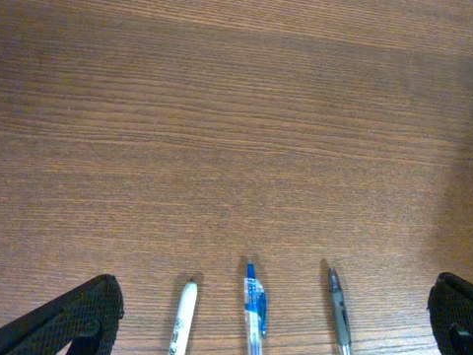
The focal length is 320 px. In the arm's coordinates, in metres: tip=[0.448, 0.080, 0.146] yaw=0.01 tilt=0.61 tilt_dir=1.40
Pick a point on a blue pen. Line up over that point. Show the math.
Blue pen: pixel (254, 291)
Going straight down, the gripper lands at: (253, 250)
Offset right in the picture ≈ 0.001 m
Offset up in the picture ≈ -0.029 m
Picture right, in the arm's axes = (cos(yaw), sin(yaw)) = (cos(0.01), sin(0.01)) = (1.000, 0.010)
Picture up, in the arm's axes = (-sin(yaw), cos(yaw)) = (-0.010, 1.000)
Move = offset right · picture right + offset up · picture up = 0.001 · (1.000, 0.010) + (-0.029) · (-0.010, 1.000) = (0.001, -0.029) m
New position = tip + move = (0.448, 0.080) + (0.001, -0.029) = (0.449, 0.051) m
Length of the move = √(0.001² + (-0.029)²) = 0.029 m
Lined up before the move (within 0.02 m)? 0.029 ≥ 0.02, so no
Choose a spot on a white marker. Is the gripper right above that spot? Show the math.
White marker: pixel (188, 295)
Going straight down, the gripper lands at: (253, 250)
Offset right in the picture ≈ -0.046 m
Offset up in the picture ≈ -0.032 m
Picture right, in the arm's axes = (cos(yaw), sin(yaw)) = (cos(0.01), sin(0.01)) = (1.000, 0.010)
Picture up, in the arm's axes = (-sin(yaw), cos(yaw)) = (-0.010, 1.000)
Move = offset right · picture right + offset up · picture up = -0.046 · (1.000, 0.010) + (-0.032) · (-0.010, 1.000) = (-0.046, -0.032) m
New position = tip + move = (0.448, 0.080) + (-0.046, -0.032) = (0.402, 0.048) m
Length of the move = √((-0.046)² + (-0.032)²) = 0.056 m
Lined up (within 0.02 m)? 0.056 ≥ 0.02, so no
